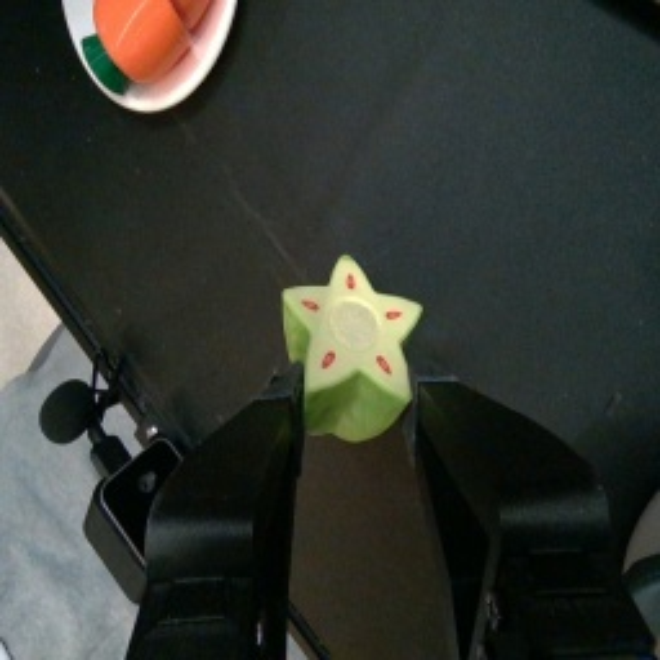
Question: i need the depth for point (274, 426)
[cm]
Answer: 9.8

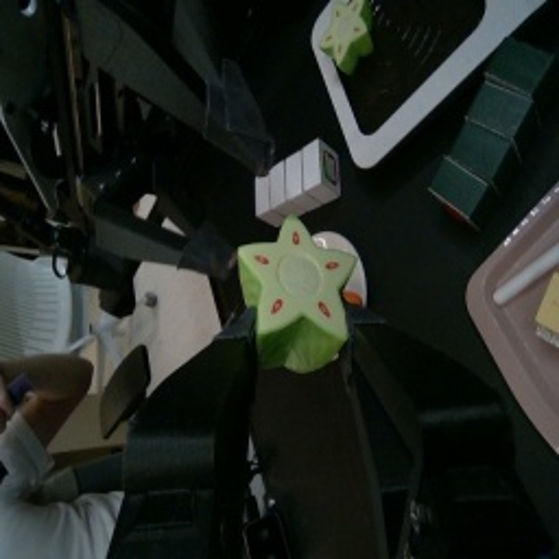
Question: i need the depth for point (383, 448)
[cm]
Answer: 10.8

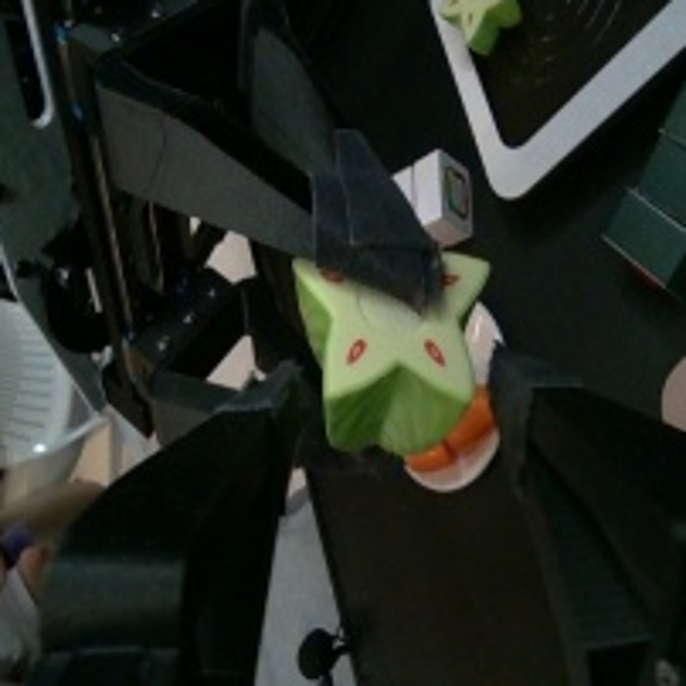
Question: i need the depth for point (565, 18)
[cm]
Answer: 31.9

